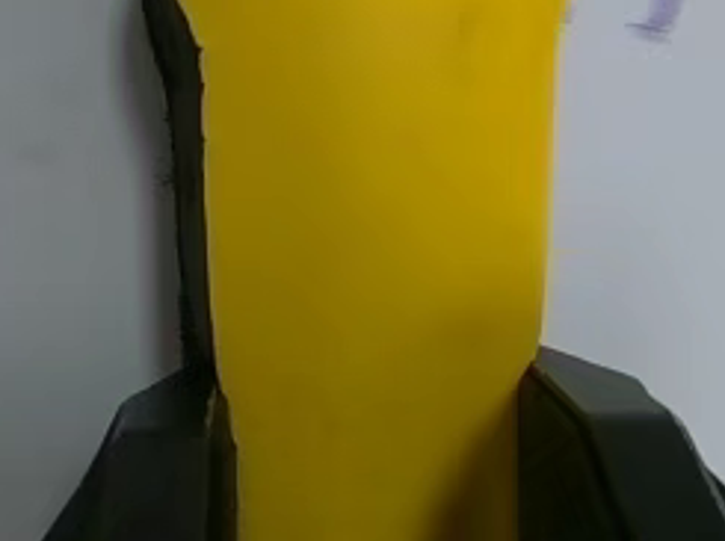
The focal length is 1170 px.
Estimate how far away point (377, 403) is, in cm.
9.0
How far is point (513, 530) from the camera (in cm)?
9.5
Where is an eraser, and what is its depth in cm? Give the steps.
Pixel: (365, 208)
Edges: (208, 242), (548, 242)
Size in pixels = 548 - 208 = 340 px
Real size: about 2.7 cm
Depth = focal length * real size / size in pixels = 1170 * 2.7 / 340 = 9.3 cm
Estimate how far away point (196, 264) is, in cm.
9.6
